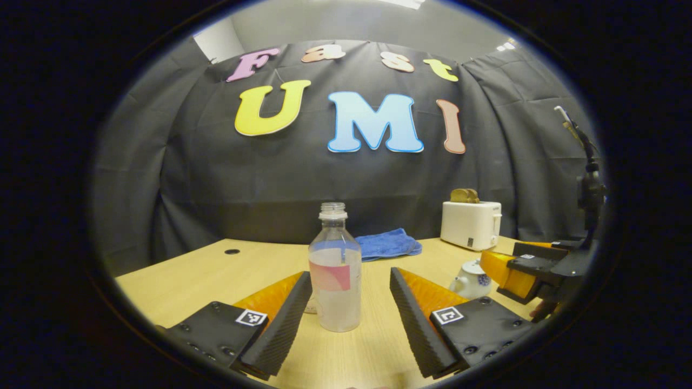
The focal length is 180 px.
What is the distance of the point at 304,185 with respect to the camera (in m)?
0.631

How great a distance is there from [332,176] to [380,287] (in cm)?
46.0

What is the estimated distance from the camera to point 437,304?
7.3cm

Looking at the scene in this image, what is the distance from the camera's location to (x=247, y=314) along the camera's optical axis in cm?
6.0

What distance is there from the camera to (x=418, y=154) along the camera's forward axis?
25.65 inches

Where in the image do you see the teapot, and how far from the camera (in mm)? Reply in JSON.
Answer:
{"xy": [471, 280], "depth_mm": 201}

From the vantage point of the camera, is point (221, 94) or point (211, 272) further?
point (221, 94)

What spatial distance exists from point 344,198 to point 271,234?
337 mm

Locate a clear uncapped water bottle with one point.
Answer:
(334,275)

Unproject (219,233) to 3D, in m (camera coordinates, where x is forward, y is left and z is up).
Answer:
(0.615, 0.573, -0.183)

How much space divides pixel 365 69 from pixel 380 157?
572mm

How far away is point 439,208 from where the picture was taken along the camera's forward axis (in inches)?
26.16

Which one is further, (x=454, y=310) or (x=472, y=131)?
(x=472, y=131)

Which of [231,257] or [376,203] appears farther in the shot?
[376,203]

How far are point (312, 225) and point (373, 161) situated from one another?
0.362 m

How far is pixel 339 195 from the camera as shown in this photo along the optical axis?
639 mm

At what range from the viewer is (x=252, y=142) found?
612 millimetres

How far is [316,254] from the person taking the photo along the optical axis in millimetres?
180

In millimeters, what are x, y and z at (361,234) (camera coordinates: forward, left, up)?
(654, -62, -161)
